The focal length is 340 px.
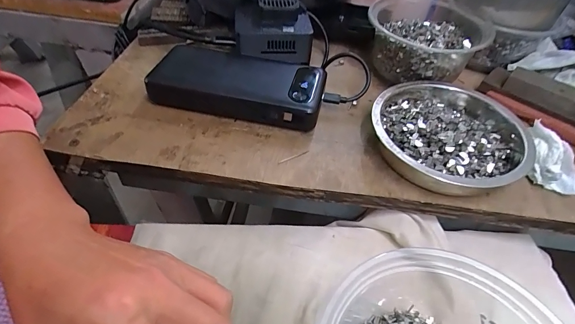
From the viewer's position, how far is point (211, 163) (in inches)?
10.67

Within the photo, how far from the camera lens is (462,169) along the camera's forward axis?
0.25 m

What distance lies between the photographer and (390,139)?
26.2 centimetres

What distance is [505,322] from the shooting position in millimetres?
232

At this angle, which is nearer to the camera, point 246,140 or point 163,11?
point 246,140

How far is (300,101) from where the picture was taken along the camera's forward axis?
29.2cm

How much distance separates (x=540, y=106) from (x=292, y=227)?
0.830 feet

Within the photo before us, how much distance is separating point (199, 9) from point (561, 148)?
359mm

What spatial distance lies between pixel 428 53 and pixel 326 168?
136 millimetres

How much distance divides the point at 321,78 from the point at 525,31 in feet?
0.65

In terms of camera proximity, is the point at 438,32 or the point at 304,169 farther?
the point at 438,32

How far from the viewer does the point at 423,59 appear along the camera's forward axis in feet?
0.99

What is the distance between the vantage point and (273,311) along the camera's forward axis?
0.22 m

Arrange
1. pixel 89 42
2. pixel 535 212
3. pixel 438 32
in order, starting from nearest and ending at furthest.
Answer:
pixel 535 212, pixel 438 32, pixel 89 42

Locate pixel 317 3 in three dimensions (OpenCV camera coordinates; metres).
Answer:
(0.038, -0.195, 0.423)

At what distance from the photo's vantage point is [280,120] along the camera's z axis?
0.974ft

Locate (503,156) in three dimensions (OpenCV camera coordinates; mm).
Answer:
(170, -4, 270)

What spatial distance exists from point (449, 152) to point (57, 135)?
0.32m

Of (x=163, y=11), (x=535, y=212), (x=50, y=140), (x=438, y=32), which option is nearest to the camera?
(x=535, y=212)

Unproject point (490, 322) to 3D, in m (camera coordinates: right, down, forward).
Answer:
(0.137, 0.108, 0.232)

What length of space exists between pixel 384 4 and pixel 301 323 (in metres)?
0.32

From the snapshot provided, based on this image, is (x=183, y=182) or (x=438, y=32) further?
(x=438, y=32)

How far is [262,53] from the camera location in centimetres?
34.2
